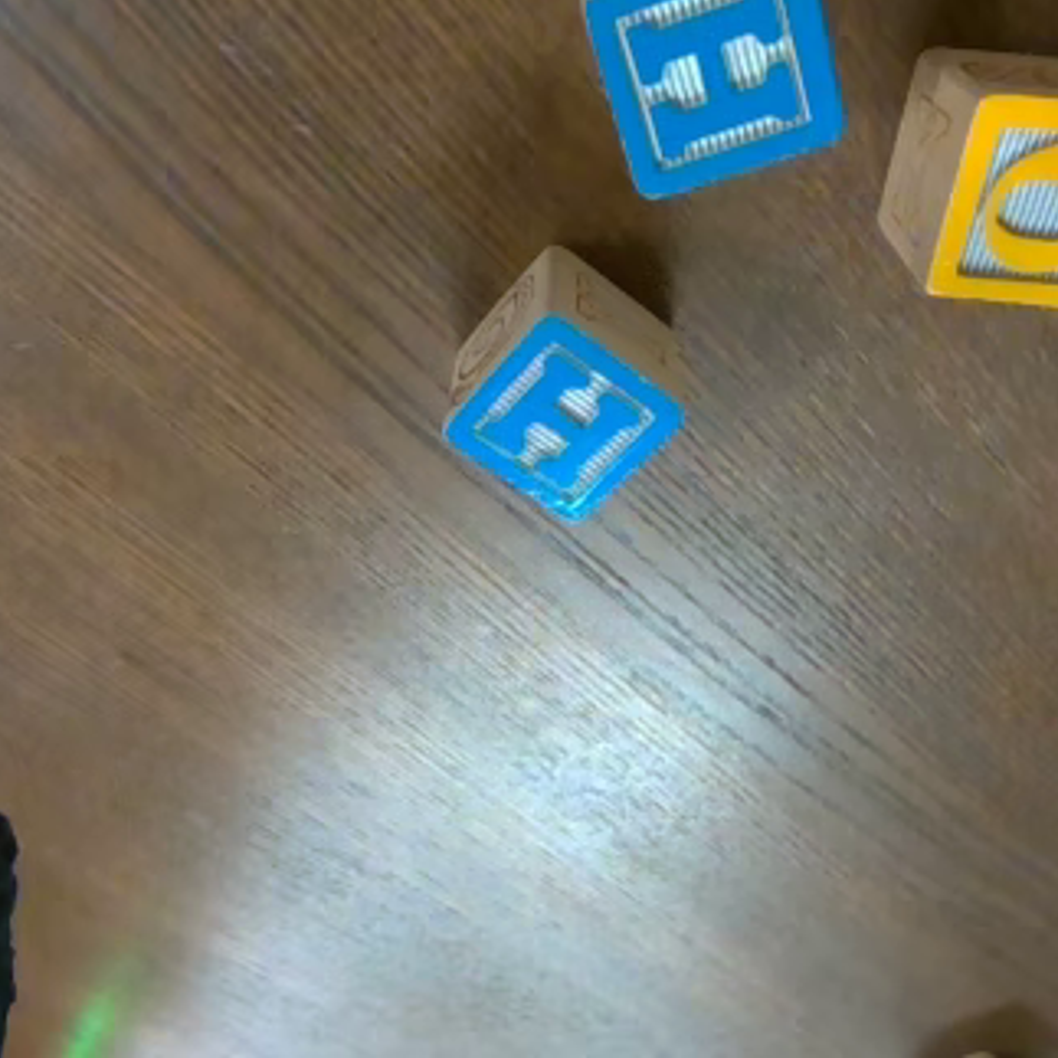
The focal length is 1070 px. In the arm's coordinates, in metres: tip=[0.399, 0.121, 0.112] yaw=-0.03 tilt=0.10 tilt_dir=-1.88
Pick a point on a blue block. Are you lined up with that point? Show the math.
Blue block: at (568, 417)
Going straight down, the gripper lands at: (549, 385)
Gap right in the picture ≈ 0.003 m
Gap up in the picture ≈ -0.007 m
Picture right, in the arm's axes = (cos(yaw), sin(yaw)) = (cos(-0.03), sin(-0.03)) = (1.000, -0.030)
Picture up, in the arm's axes = (-sin(yaw), cos(yaw)) = (0.030, 1.000)
Move = gap right × picture right + gap up × picture up = 0.003 × (1.000, -0.030) + (-0.007) × (0.030, 1.000) = (0.003, -0.007) m
New position = tip + move = (0.399, 0.121) + (0.003, -0.007) = (0.402, 0.114) m
Length of the move = √(0.003² + (-0.007)²) = 0.008 m
Lined up (within 0.02 m)? 0.008 < 0.02, so yes
